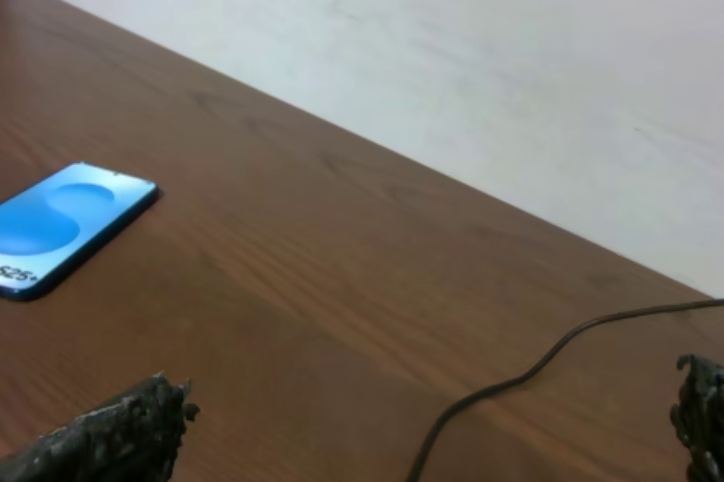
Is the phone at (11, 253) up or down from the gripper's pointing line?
down
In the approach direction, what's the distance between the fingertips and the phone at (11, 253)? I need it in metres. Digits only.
0.206
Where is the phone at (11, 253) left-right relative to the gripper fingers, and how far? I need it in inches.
10.1 to the left
